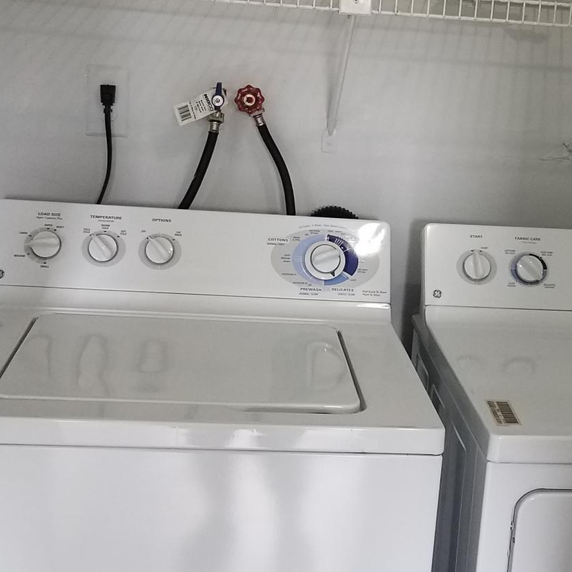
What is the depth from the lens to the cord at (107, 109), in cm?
187.9
